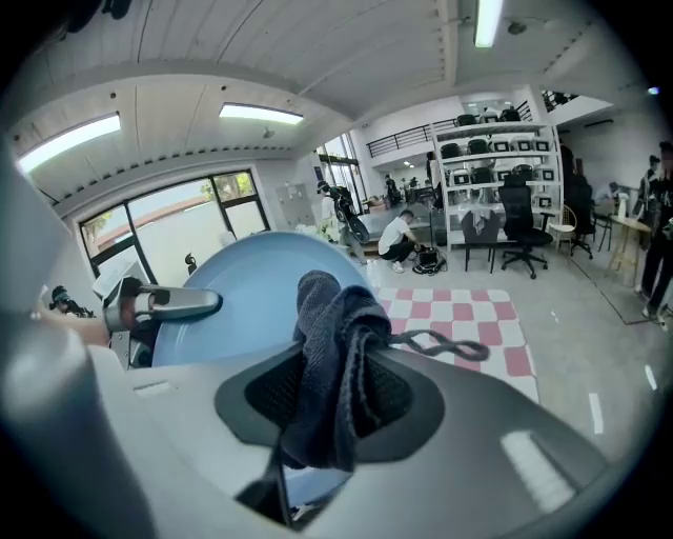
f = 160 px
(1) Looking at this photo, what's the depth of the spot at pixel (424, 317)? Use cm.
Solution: 45.4 centimeters
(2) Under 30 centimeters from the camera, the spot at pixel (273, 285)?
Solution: yes
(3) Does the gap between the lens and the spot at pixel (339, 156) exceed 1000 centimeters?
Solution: no
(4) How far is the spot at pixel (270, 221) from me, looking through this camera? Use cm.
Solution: 360.6 centimeters
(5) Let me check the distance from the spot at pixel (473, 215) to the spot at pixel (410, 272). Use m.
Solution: 1.120 meters
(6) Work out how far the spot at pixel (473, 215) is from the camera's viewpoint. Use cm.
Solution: 129.3 centimeters
